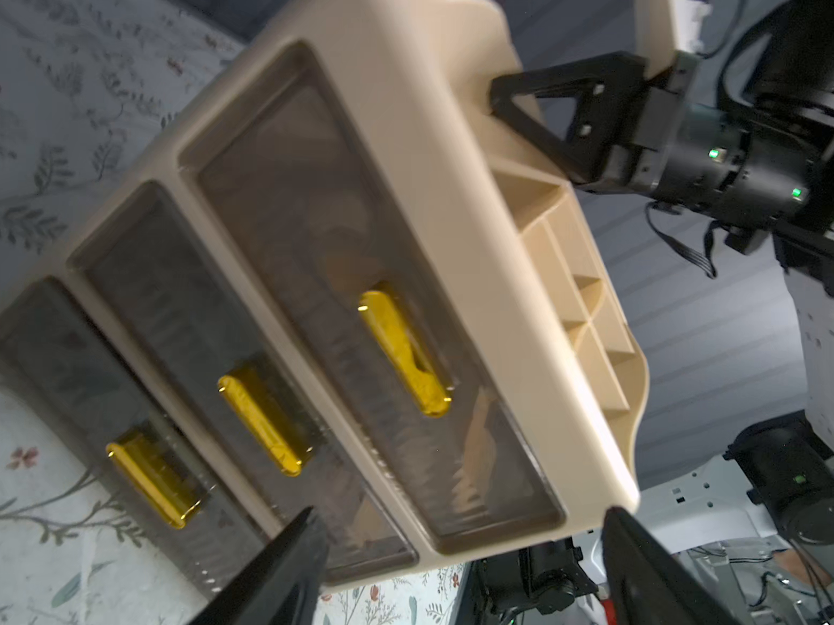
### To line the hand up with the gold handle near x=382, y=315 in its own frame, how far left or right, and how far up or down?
left 2.7 cm, up 3.4 cm

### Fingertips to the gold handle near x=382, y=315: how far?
around 6.5 cm

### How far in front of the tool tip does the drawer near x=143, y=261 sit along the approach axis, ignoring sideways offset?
around 7.7 cm

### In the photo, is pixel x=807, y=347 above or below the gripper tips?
above

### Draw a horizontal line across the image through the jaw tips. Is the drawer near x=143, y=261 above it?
yes

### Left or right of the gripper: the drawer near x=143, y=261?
left

